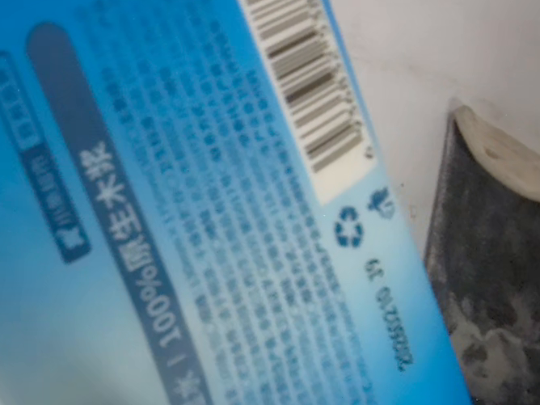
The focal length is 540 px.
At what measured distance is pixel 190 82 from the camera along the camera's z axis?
92mm

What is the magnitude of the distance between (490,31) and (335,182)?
194mm

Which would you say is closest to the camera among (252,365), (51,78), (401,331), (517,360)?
(51,78)

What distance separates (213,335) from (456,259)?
0.562ft

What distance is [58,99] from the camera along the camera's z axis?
7.8cm

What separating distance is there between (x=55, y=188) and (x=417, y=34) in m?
0.198

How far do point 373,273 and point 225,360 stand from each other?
37 millimetres

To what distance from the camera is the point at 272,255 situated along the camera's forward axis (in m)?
0.102

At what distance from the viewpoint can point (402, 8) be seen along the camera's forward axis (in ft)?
0.788

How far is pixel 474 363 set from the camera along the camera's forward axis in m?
0.245

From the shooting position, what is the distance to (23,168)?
0.248 feet

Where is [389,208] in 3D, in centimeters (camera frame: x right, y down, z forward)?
(2.2, 0.1, 12.2)

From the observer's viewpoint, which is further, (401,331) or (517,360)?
(517,360)

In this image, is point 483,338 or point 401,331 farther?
point 483,338

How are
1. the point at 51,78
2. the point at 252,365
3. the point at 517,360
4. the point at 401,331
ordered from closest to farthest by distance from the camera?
the point at 51,78 < the point at 252,365 < the point at 401,331 < the point at 517,360

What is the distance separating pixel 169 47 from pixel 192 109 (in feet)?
0.034

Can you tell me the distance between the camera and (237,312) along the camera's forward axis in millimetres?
97

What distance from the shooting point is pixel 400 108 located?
0.237m

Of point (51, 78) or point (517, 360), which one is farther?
point (517, 360)

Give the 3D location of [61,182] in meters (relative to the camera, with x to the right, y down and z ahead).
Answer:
(-0.032, -0.003, 0.079)

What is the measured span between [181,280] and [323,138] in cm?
3.9

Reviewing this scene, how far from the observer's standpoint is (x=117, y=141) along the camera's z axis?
84 millimetres

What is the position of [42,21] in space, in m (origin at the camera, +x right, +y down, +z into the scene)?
(-0.034, -0.026, 0.077)
